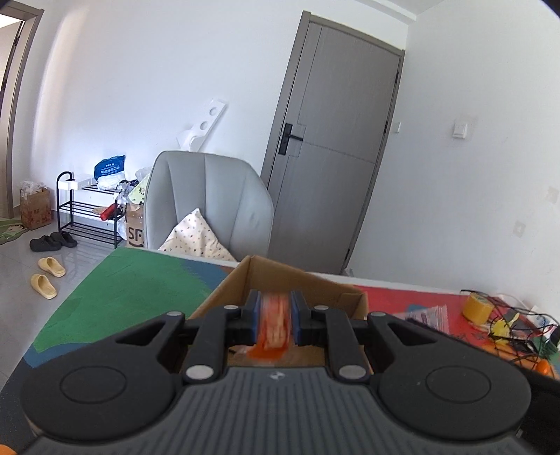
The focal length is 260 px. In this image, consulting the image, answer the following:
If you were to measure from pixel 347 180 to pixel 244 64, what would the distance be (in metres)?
1.110

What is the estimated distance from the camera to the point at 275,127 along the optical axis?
5.431ft

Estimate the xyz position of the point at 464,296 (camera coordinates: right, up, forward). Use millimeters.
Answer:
(531, -177, 578)

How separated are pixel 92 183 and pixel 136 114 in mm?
592

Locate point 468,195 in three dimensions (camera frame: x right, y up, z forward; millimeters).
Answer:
(855, 172, 920)

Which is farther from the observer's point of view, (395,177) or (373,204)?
(373,204)

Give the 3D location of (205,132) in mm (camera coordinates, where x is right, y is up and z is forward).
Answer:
(-455, 652, 1549)

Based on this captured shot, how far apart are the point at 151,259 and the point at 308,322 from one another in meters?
0.397

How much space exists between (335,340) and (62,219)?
2.381 m

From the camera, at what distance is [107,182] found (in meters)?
1.519

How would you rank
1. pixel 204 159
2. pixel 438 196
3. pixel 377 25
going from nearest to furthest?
pixel 204 159 → pixel 438 196 → pixel 377 25

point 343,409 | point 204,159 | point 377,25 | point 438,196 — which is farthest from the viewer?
point 377,25

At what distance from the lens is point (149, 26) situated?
4.181 ft

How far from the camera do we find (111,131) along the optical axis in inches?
60.26

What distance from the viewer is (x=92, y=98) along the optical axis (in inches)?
55.70

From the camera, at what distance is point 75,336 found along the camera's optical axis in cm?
21.7

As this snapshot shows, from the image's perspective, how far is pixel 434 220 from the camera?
1.143m

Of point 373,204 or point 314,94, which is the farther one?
point 373,204

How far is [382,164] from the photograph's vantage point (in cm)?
176.2

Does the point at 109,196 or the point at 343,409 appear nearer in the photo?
the point at 343,409

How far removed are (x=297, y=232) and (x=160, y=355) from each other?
1890 millimetres

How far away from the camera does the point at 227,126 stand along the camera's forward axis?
5.323ft

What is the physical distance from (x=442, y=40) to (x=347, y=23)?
72.0 cm
